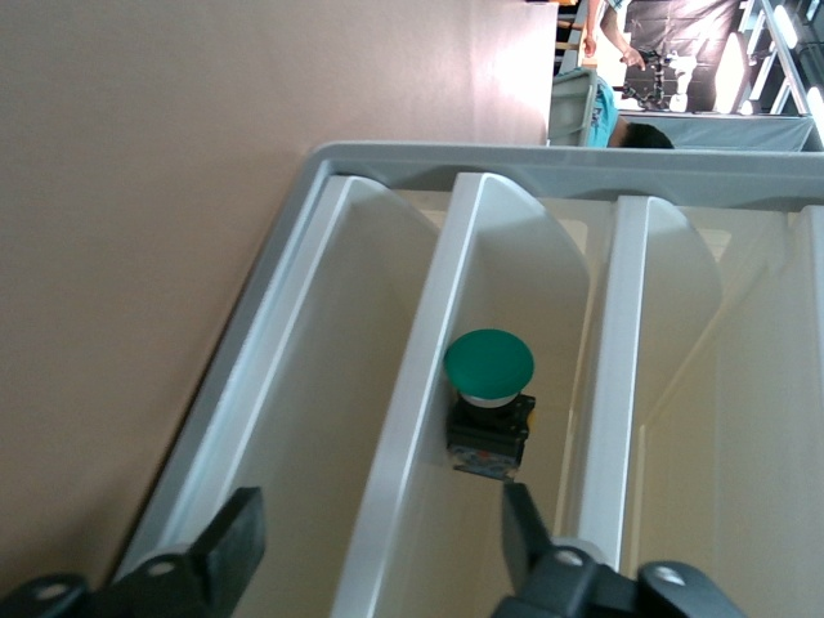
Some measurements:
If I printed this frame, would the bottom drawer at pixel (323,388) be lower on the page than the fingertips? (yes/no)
no
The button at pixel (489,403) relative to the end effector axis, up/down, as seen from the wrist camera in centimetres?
up: 2.0
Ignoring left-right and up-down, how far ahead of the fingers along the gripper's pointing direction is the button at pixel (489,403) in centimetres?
5.2
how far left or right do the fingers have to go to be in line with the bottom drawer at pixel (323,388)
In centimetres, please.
left: 3.6
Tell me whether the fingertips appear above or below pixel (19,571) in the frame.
above
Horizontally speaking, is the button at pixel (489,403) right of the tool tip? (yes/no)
yes
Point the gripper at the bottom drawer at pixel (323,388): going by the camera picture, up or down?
up
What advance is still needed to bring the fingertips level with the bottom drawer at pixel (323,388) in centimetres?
8.6
